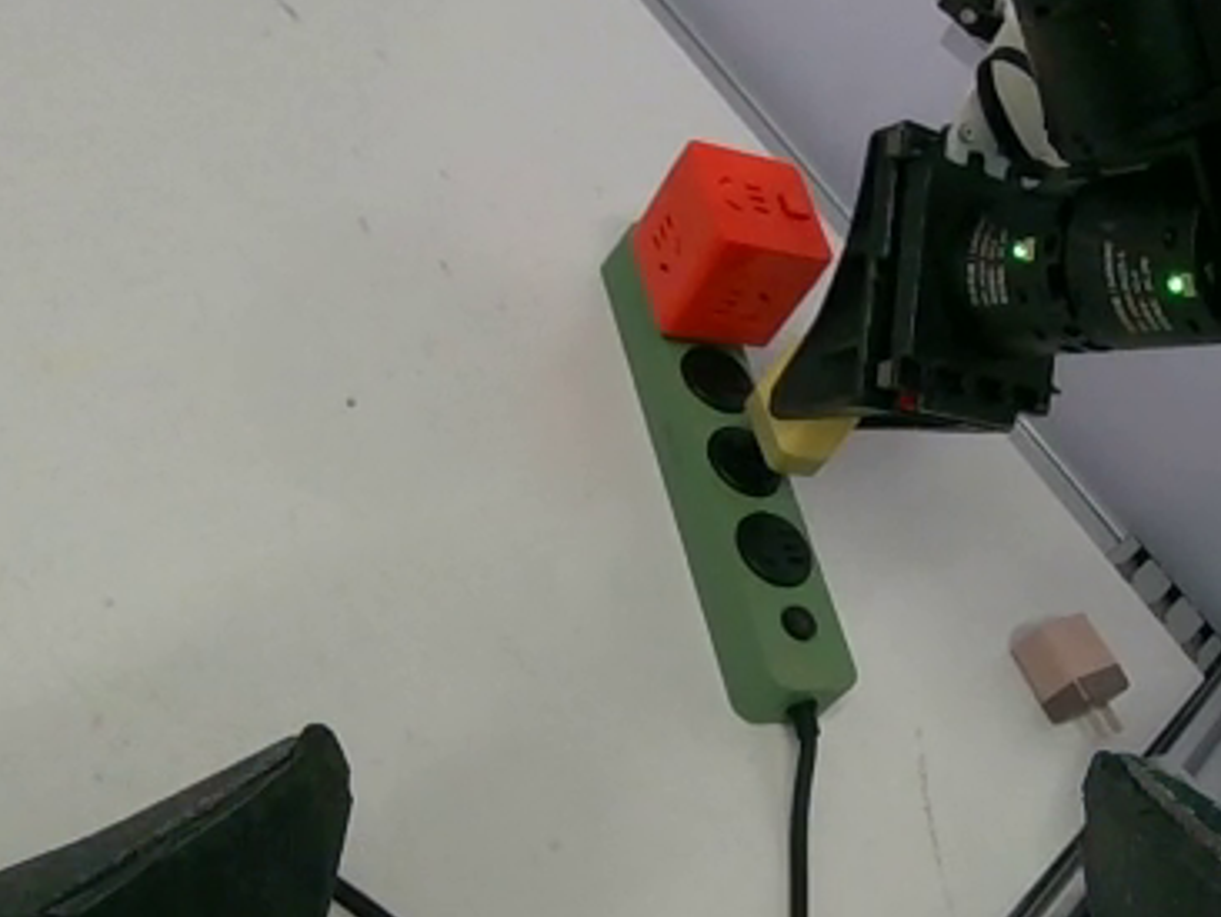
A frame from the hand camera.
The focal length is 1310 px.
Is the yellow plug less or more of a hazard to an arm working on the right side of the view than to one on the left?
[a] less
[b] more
[b] more
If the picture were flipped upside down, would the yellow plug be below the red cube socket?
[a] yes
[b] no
[b] no
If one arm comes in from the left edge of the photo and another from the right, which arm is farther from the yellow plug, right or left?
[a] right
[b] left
[b] left
